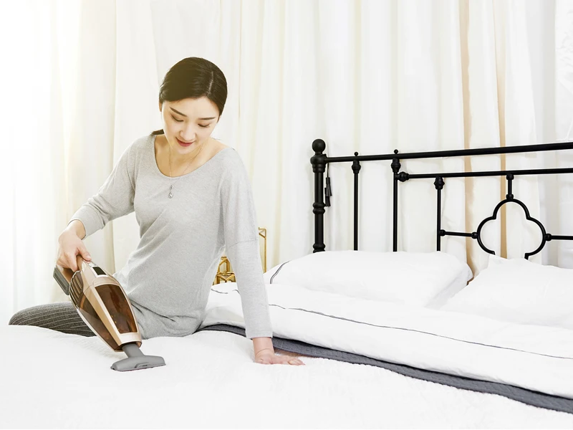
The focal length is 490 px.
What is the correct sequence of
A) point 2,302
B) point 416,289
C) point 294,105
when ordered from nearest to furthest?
point 416,289
point 2,302
point 294,105

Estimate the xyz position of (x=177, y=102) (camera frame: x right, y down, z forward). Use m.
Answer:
(-0.27, -0.28, 1.20)

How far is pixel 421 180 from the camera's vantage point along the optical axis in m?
2.08

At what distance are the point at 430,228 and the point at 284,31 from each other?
122 cm

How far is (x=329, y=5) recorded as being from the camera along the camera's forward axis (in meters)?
2.30

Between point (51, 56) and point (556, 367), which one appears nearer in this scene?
point (556, 367)

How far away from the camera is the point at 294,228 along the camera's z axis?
93.9 inches

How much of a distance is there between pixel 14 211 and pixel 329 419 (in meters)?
1.77

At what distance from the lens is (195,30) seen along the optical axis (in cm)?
254

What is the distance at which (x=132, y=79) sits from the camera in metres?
2.28

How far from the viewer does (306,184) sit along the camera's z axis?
2405 mm

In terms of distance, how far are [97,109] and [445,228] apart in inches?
64.0

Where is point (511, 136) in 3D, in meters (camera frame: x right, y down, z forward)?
(0.85, -0.30, 1.85)

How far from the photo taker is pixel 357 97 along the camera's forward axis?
2284 mm

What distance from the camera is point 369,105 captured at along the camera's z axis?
220 cm

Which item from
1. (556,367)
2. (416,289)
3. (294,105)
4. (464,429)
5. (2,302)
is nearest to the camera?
(464,429)

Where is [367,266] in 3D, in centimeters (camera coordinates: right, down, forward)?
(29, 18, 176)

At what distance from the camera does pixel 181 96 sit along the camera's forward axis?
3.91 feet

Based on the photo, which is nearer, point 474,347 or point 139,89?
point 474,347

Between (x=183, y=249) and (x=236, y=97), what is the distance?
1.60 meters

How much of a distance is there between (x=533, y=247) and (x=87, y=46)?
2.05 m

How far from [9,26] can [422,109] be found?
1744 millimetres

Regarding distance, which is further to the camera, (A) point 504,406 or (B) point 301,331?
(B) point 301,331
